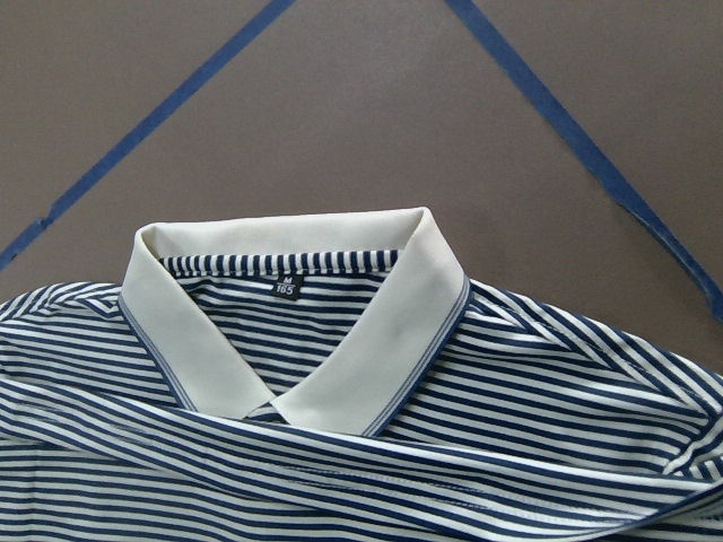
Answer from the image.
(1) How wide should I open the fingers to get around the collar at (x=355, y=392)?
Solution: 10.7 cm
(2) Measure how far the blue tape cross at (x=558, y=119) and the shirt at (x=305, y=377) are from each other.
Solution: 17.8 cm
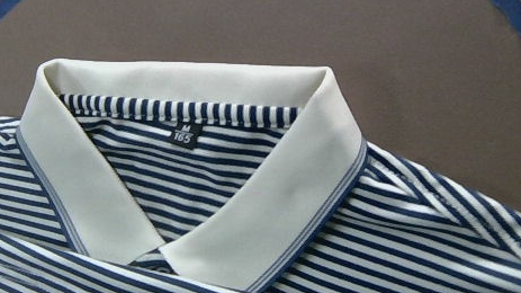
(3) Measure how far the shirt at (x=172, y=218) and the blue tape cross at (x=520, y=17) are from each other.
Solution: 19.1 cm
